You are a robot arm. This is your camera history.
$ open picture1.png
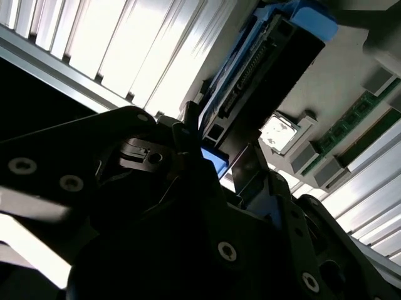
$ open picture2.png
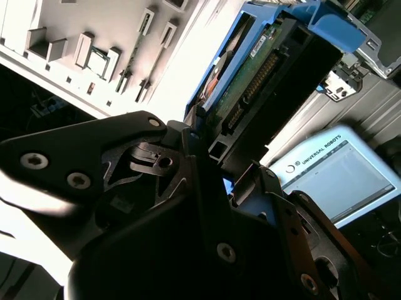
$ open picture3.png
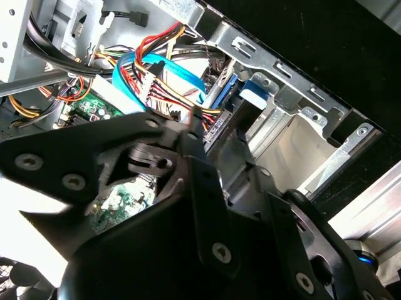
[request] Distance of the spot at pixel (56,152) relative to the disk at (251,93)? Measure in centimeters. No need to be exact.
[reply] The distance from the disk at (251,93) to the spot at pixel (56,152) is 10 centimeters.
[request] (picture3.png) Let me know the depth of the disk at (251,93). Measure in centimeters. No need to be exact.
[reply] The disk at (251,93) appears at a camera distance of 14 centimeters.
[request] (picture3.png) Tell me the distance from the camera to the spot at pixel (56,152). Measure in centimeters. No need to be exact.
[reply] The estimated depth of the spot at pixel (56,152) from the camera is 7 centimeters.
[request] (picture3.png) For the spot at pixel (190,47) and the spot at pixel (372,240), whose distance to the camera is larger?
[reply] Comparing how far the spot at pixel (190,47) and the spot at pixel (372,240) are from the camera, the farther is the spot at pixel (372,240).
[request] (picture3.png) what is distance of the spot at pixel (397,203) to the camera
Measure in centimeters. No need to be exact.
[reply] The camera sees the spot at pixel (397,203) at a depth of 34 centimeters.
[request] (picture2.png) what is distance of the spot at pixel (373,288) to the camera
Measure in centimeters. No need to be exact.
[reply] The image puts the spot at pixel (373,288) at a depth of 9 centimeters.
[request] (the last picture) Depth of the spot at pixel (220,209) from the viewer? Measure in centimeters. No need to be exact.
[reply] The depth at the spot at pixel (220,209) is 8 centimeters.
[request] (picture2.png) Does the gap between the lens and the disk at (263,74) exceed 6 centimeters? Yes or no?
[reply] yes
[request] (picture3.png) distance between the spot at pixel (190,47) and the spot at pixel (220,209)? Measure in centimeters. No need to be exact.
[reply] The Euclidean distance from the spot at pixel (190,47) to the spot at pixel (220,209) measures 18 centimeters.
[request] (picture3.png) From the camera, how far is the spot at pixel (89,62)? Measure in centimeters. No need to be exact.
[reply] Seen from the camera, the spot at pixel (89,62) lies at a depth of 25 centimeters.
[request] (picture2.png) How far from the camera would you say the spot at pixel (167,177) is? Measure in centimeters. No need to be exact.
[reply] The depth of the spot at pixel (167,177) is 11 centimeters.
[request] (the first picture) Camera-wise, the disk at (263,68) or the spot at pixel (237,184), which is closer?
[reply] Checking the disk at (263,68) against the spot at pixel (237,184), the one with less depth is the disk at (263,68).
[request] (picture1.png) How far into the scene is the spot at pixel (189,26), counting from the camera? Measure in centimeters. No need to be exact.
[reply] From where the picture was taken, the spot at pixel (189,26) is about 24 centimeters away.
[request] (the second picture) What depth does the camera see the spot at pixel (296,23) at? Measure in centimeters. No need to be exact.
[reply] The range from the camera to the spot at pixel (296,23) is 11 centimeters.
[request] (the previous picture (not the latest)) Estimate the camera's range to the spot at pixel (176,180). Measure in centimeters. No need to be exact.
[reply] The depth of the spot at pixel (176,180) is 10 centimeters.
